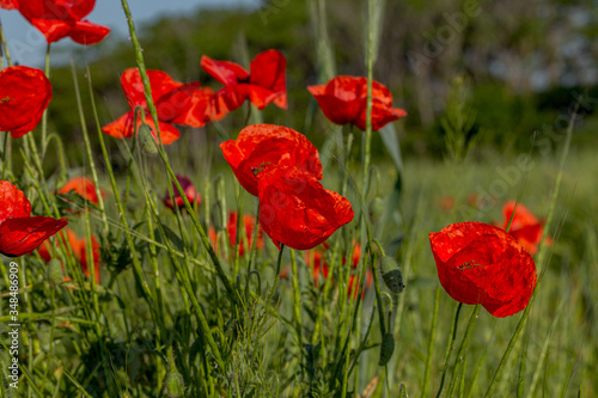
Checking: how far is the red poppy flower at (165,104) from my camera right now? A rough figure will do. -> 0.55 m
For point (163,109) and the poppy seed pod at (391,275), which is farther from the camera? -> Point (163,109)
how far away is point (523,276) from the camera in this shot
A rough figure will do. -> 0.46 m
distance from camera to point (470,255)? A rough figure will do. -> 0.47 m
